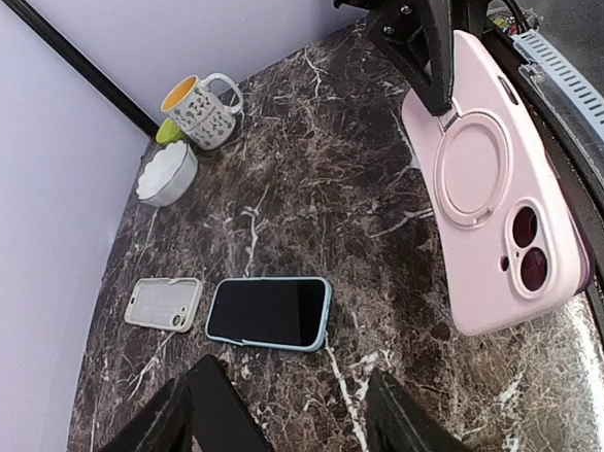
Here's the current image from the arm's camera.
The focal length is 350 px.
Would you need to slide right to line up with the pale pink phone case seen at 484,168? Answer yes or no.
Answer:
Yes
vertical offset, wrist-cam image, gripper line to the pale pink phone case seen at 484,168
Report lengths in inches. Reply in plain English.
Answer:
That's 1.7 inches up, gripper frame.
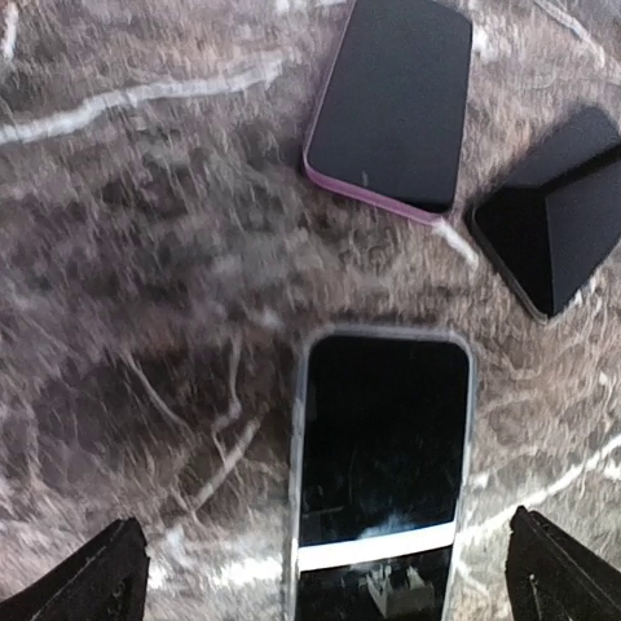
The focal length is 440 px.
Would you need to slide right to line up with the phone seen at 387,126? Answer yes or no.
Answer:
Yes
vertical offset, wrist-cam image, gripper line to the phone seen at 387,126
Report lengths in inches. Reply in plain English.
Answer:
That's 3.5 inches up, gripper frame.
